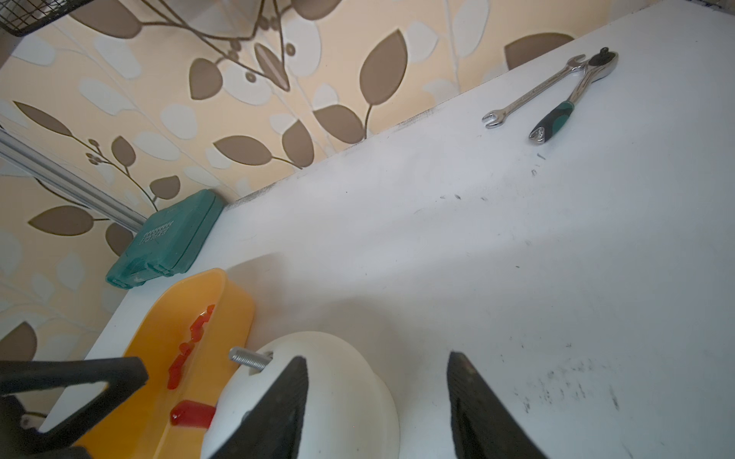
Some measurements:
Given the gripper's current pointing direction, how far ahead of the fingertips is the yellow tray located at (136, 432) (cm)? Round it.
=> roughly 12 cm
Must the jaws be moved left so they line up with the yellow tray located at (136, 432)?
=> yes
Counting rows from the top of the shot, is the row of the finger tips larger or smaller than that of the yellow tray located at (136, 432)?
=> smaller
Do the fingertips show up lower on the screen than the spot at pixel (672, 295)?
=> yes
